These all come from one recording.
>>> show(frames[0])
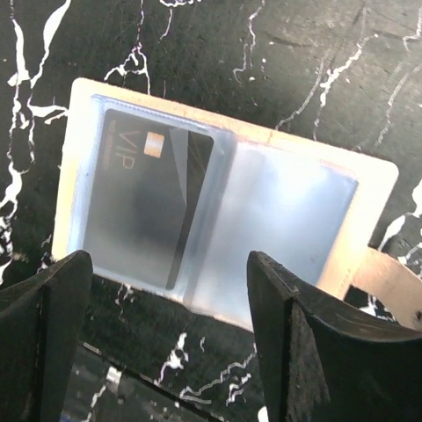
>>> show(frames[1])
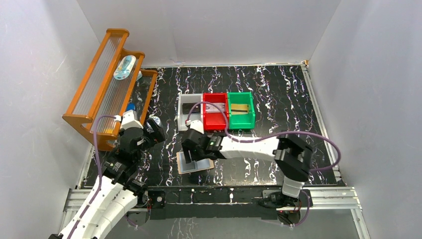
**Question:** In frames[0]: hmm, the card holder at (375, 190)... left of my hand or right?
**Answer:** right

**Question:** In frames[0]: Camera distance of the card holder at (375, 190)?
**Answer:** approximately 17.3 centimeters

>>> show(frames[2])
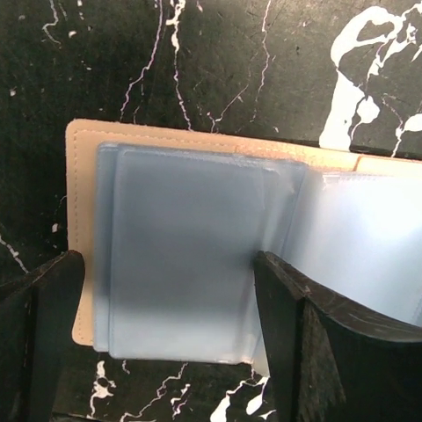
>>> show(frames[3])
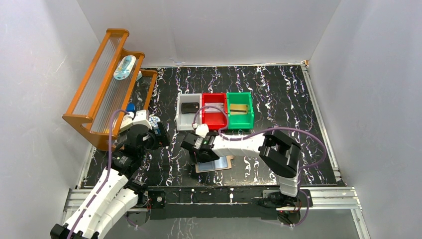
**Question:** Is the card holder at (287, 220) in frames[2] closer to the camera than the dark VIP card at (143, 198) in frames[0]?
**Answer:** yes

